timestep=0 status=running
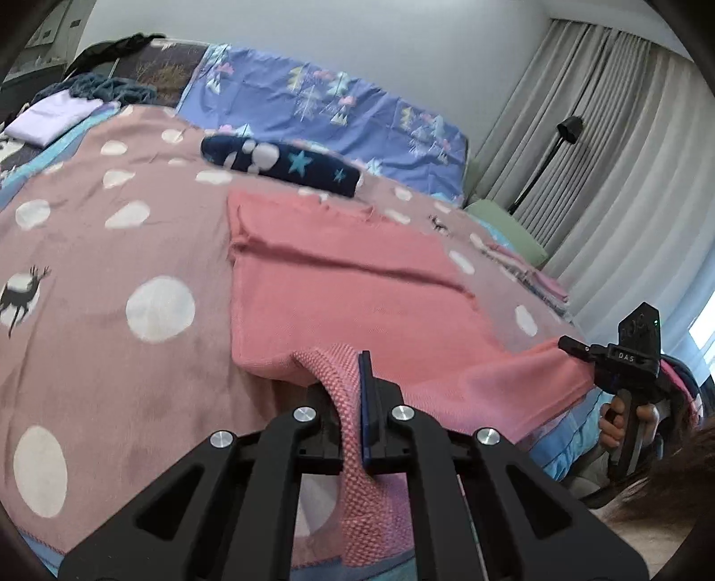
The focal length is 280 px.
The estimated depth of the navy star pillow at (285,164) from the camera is 55 centimetres.
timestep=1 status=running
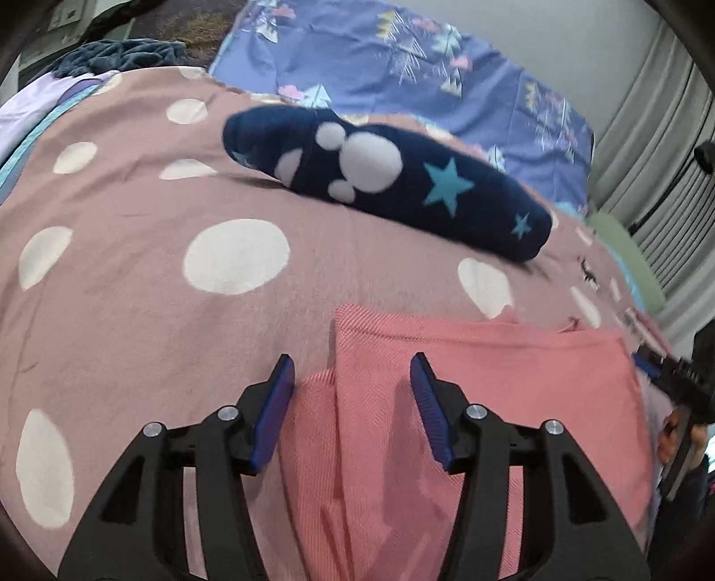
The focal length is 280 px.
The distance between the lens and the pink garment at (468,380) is 14 centimetres.
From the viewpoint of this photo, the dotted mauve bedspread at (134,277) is 13 centimetres away.
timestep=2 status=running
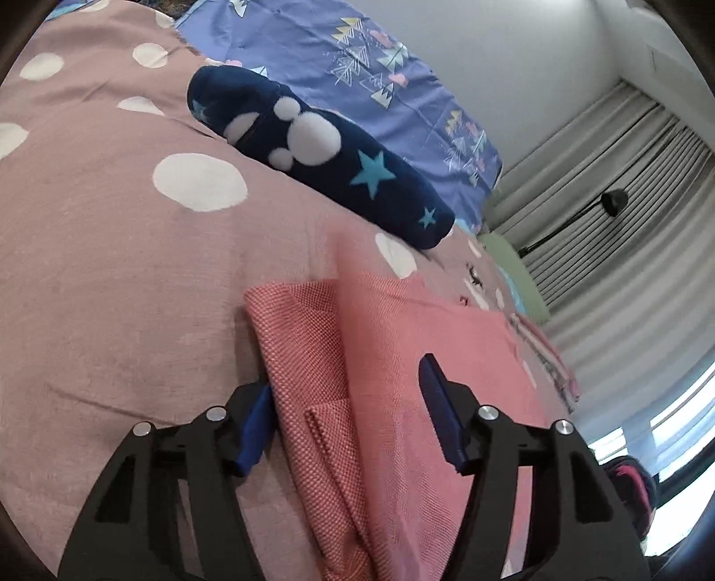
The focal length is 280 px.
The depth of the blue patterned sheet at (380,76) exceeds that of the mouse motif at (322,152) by 47 centimetres.
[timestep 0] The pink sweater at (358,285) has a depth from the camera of 33 centimetres.
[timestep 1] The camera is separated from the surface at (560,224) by 53 centimetres.
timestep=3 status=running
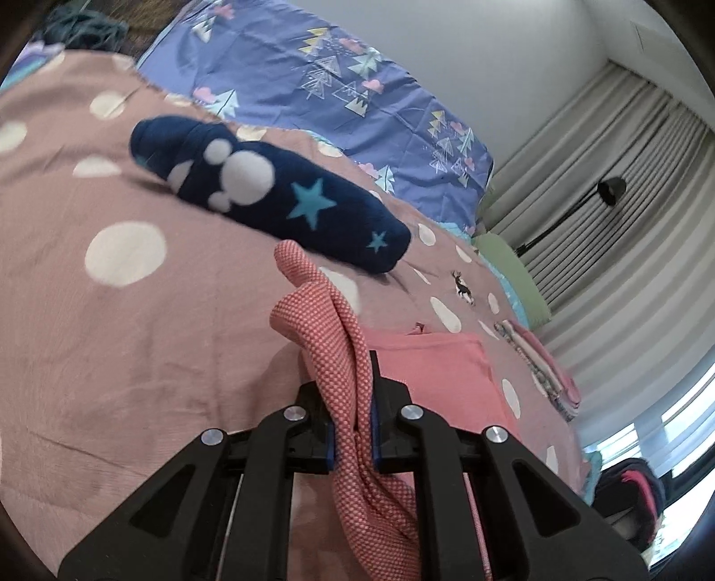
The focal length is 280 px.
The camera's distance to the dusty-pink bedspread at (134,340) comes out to 13 centimetres.
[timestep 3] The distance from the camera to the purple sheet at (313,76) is 68 centimetres.
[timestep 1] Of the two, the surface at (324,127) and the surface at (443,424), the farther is the surface at (324,127).
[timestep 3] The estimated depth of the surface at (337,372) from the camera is 9 centimetres.
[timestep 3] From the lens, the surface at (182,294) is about 17 centimetres away.
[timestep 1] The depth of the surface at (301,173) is 25 centimetres.
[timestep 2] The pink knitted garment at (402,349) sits 17 centimetres from the camera.
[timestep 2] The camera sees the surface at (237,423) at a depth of 7 centimetres.
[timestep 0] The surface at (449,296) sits 41 centimetres from the camera.
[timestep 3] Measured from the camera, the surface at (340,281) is 29 centimetres away.
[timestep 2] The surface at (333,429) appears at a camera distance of 10 centimetres.
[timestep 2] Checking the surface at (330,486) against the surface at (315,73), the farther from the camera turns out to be the surface at (315,73).
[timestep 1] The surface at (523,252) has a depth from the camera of 26 centimetres.
